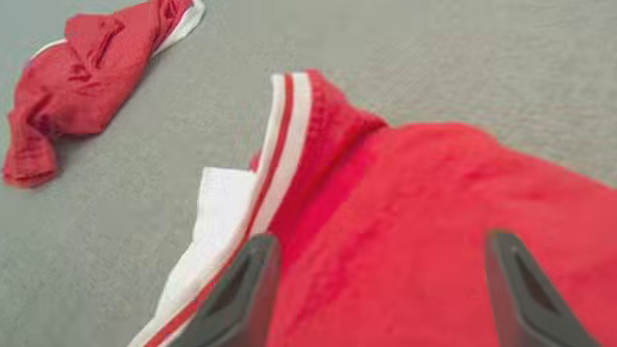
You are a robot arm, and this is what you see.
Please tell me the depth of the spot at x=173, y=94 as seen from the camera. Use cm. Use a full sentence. From the viewpoint of this photo, the spot at x=173, y=94 is 39.8 centimeters away.
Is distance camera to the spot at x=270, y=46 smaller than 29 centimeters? No.
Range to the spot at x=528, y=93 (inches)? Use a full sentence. The estimated depth of the spot at x=528, y=93 from the camera is 8.7 inches.
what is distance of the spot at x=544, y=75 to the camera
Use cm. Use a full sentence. From the viewpoint of this photo, the spot at x=544, y=75 is 22.4 centimeters away.
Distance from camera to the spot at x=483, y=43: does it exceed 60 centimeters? No.
